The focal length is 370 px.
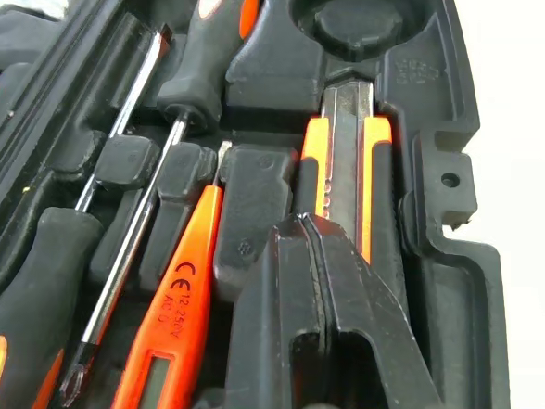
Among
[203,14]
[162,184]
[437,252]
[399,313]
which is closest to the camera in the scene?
[399,313]

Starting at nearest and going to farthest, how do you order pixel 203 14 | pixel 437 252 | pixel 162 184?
pixel 437 252
pixel 162 184
pixel 203 14

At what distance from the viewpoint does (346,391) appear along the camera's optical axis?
2.42 inches

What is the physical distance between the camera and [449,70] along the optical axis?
12.6 centimetres

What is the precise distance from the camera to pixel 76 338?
0.109 metres

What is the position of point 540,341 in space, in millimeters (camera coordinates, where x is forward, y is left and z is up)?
(108, -80, -41)

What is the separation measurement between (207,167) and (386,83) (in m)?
0.069

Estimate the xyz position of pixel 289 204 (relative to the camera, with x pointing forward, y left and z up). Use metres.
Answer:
(0.113, -0.005, 0.000)

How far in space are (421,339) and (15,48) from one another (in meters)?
0.195

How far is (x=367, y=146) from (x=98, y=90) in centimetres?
10.7

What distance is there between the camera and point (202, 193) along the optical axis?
4.72 inches

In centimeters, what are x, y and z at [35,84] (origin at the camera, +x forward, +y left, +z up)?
(14.0, 9.1, 4.6)

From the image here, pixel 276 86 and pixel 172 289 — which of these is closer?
pixel 172 289

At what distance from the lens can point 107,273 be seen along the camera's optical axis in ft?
0.363

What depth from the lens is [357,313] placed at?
0.201 ft

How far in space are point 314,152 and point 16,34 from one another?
15.0 cm

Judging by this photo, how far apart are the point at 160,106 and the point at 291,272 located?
0.318 feet

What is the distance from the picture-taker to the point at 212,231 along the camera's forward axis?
0.364 ft

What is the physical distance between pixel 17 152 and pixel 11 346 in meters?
0.065

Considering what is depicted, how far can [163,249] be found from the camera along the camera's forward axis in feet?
0.369

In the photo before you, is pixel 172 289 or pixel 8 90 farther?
pixel 8 90

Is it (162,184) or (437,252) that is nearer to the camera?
(437,252)

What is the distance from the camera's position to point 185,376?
0.093 m
